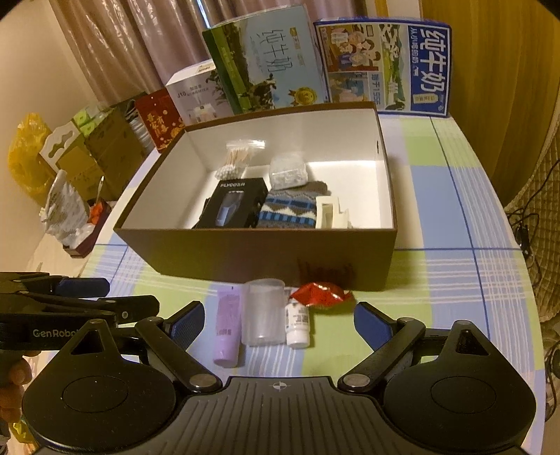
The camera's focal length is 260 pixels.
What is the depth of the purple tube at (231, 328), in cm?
30.0
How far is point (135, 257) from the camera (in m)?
0.42
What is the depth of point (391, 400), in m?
0.05
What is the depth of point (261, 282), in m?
0.30
